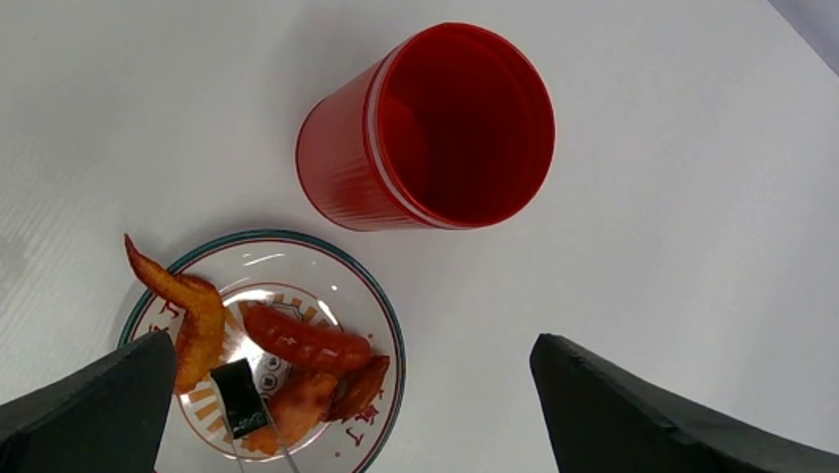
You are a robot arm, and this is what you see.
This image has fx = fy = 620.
A puck slides from the orange shrimp horizontally toward the left border of the image. Will it go over the image's central vertical line?
no
If I push the orange shrimp from its left side, will it move toward the centre or away from the centre of the photo?
toward the centre
